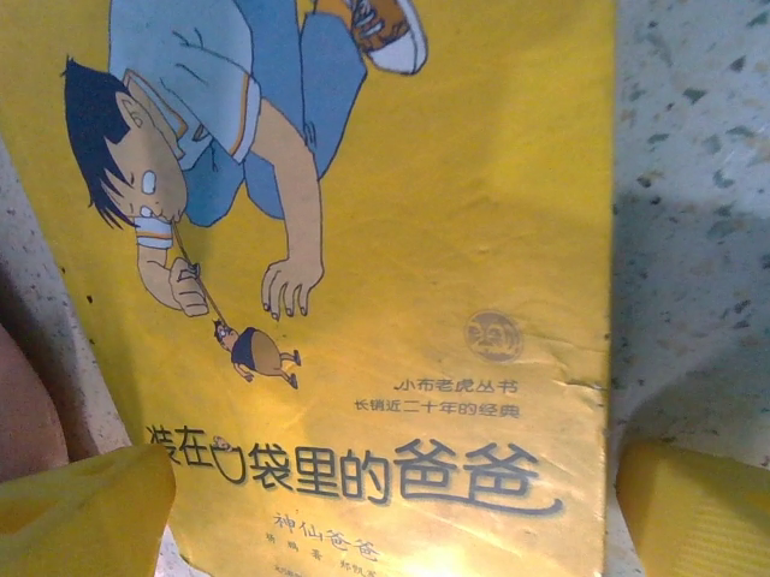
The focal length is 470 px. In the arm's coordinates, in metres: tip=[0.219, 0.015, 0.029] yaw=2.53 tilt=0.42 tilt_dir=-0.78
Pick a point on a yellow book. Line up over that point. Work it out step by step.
Yellow book: pixel (325, 215)
Spot straight below the gripper: (412, 436)
Error right in the image ≈ -0.018 m
Error up in the image ≈ 0.047 m
Image right, in the arm's axes = (cos(yaw), sin(yaw)) = (cos(2.53), sin(2.53)) = (-0.819, 0.574)
Image up, in the arm's axes = (-sin(yaw), cos(yaw)) = (-0.574, -0.819)
Move = error right × image right + error up × image up = -0.018 × (-0.819, 0.574) + 0.047 × (-0.574, -0.819) = (-0.012, -0.049) m
Goal = tip + move = (0.219, 0.015) + (-0.012, -0.049) = (0.207, -0.034) m
Length of the move = √((-0.012)² + (-0.049)²) = 0.050 m
Lined up before moving (within 0.02 m)? 0.050 ≥ 0.02, so no
